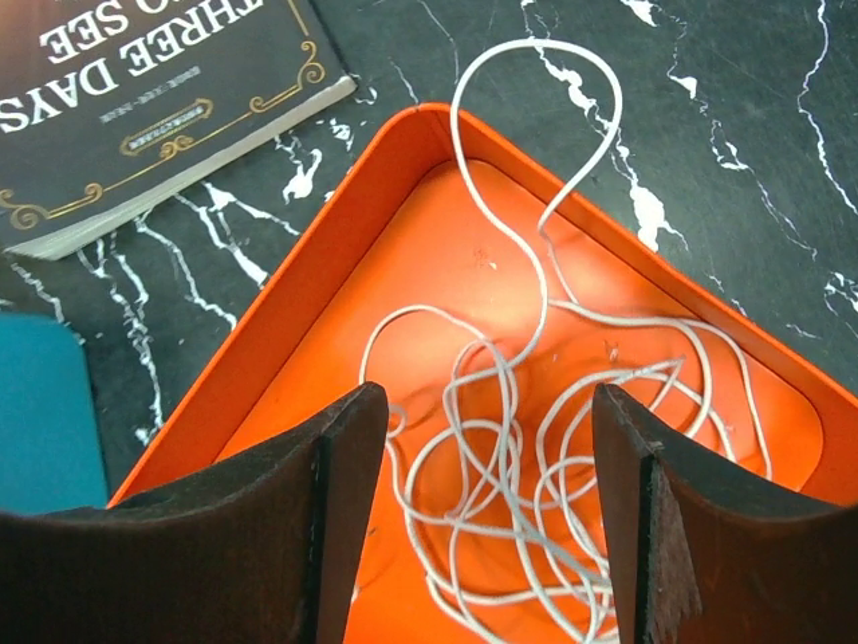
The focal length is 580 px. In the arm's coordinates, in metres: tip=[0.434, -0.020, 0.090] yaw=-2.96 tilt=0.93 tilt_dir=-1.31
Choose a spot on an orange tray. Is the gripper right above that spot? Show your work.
Orange tray: at (416, 255)
Where the gripper would land: (512, 384)
Gap right in the image ≈ -0.037 m
Gap up in the image ≈ 0.049 m
Image right, in the arm's axes = (cos(yaw), sin(yaw)) = (cos(-2.96), sin(-2.96)) = (-0.984, -0.181)
Image up, in the arm's axes = (-sin(yaw), cos(yaw)) = (0.181, -0.984)
Move = gap right · image right + gap up · image up = -0.037 · (-0.984, -0.181) + 0.049 · (0.181, -0.984) = (0.045, -0.042) m
Target = tip + move = (0.434, -0.020) + (0.045, -0.042) = (0.479, -0.062) m
Length of the move = √(0.045² + (-0.042)²) = 0.062 m
Lined up (within 0.02 m)? 0.062 ≥ 0.02, so no
